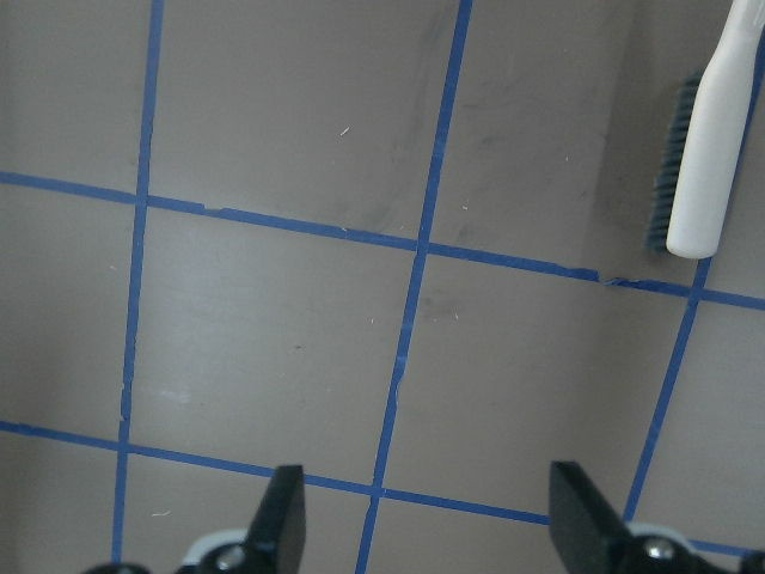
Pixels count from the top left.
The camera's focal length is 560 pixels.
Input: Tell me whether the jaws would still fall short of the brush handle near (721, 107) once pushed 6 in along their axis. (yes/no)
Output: yes
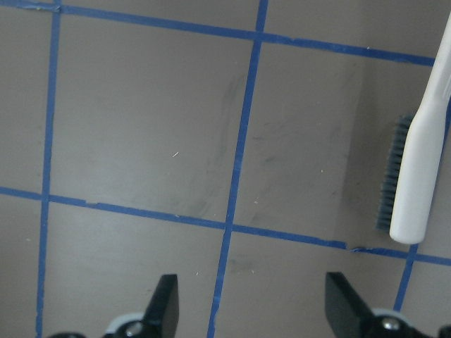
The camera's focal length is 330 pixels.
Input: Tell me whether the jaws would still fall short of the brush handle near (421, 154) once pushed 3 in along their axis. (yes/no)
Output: yes
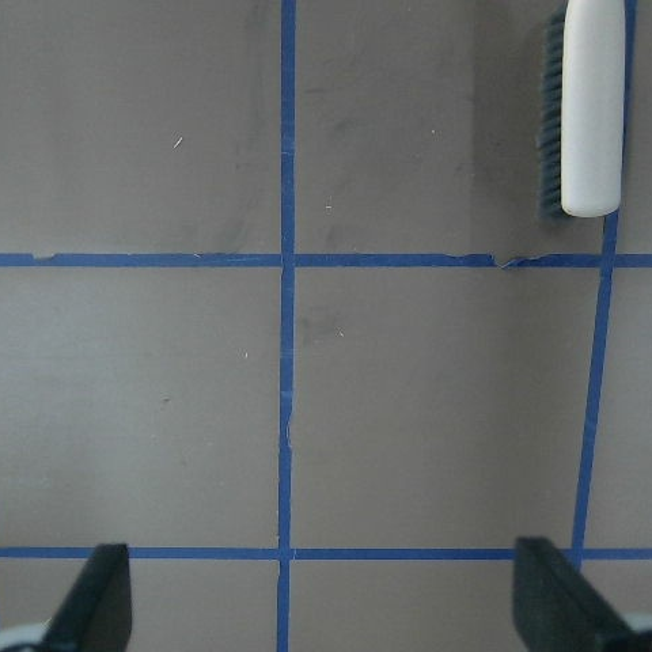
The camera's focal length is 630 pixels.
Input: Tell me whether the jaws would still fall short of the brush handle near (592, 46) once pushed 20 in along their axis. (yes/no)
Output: no
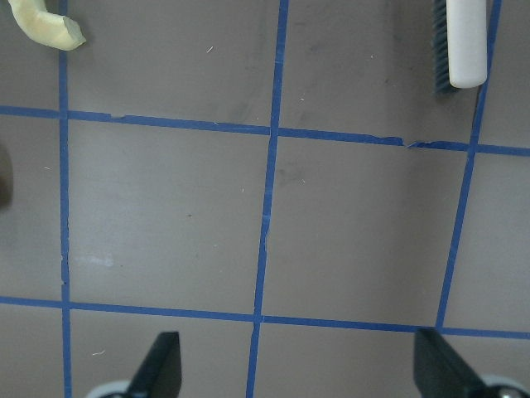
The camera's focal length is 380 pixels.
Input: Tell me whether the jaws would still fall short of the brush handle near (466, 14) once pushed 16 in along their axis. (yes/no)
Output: no
